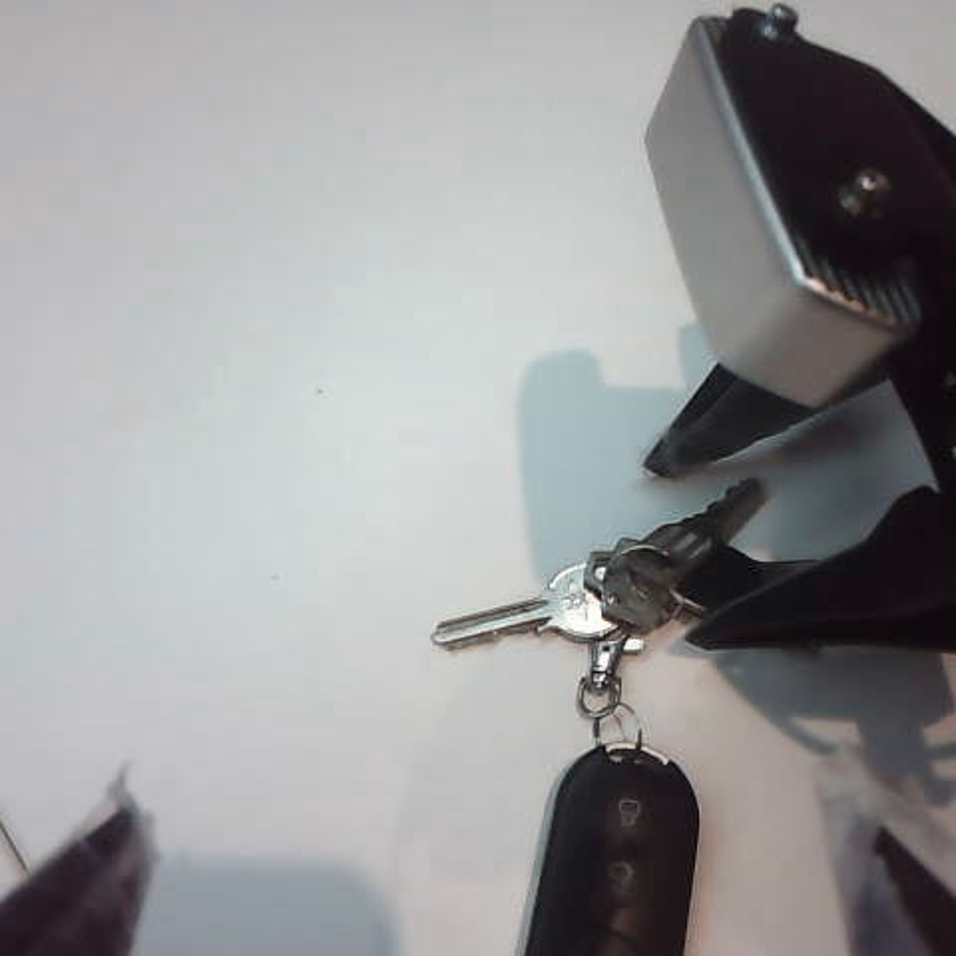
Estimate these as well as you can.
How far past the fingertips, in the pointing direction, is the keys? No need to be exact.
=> 13 cm in the pointing direction.
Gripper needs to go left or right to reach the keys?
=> Right, I think.
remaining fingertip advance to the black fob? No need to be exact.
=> 7 cm or so.
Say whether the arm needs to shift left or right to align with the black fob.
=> Should be right.
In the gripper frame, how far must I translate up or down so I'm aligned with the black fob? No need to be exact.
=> You need 10 cm down.
